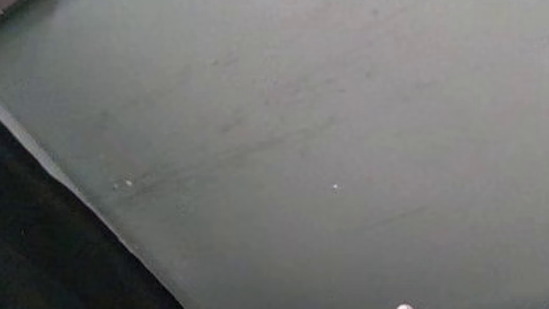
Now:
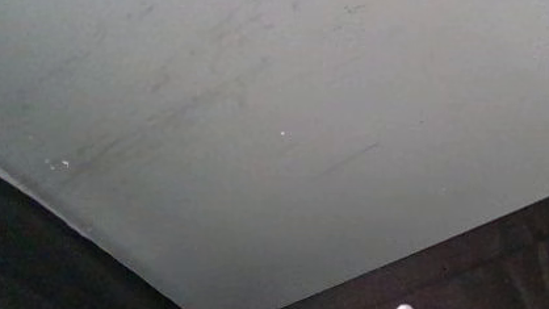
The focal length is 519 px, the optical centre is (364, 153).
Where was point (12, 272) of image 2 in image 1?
[62, 278]
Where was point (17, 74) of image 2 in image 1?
[103, 98]
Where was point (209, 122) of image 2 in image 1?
[269, 167]
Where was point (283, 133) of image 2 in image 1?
[335, 186]
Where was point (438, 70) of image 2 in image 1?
[492, 150]
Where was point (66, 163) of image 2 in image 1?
[129, 184]
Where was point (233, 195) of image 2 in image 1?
[277, 236]
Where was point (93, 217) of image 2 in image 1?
[143, 236]
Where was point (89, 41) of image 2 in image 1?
[175, 79]
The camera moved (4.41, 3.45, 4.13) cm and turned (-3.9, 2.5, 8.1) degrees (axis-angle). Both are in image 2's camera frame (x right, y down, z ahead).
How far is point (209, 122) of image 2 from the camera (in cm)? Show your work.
Match in image 1: (269, 167)
Lens distortion: small
Without the rotation = (269, 167) rotated by (3.9, -2.5, -8.1) degrees = (246, 147)
Parallax in x = 246 − 209 = 37 px
Pixels from centre = 246 − 364 = -118 px
Depth = (focal length × move right − pixels from centre × move ahead) / parallax = (519 × 4.41 − (-118) × 4.13) / 37 = (2288.79 − (-487.34)) / 37 = 2776.13 / 37 = 75.0 cm
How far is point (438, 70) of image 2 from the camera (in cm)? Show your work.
Match in image 1: (492, 150)
Lens distortion: small
Without the rotation = (492, 150) rotated by (3.9, -2.5, -8.1) degrees = (465, 99)
Parallax in y = 99 − 70 = 29 px
Pixels from centre = 99 − 153 = -54 px
Depth = (focal length × move down − pixels from centre × move ahead) / parallax = (519 × 3.45 − (-54) × 4.13) / 29 = (1790.55 − (-223.02)) / 29 = 2013.57 / 29 = 69.4 cm
